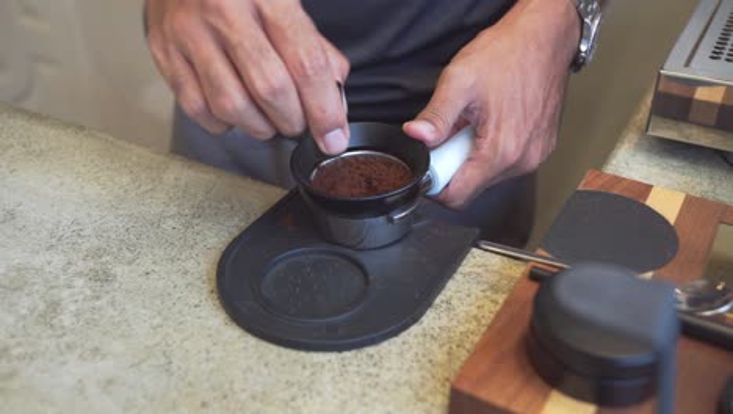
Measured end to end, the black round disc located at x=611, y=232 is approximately 76mm.
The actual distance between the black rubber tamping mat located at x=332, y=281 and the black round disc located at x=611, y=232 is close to 171mm.
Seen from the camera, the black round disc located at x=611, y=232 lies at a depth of 709mm.
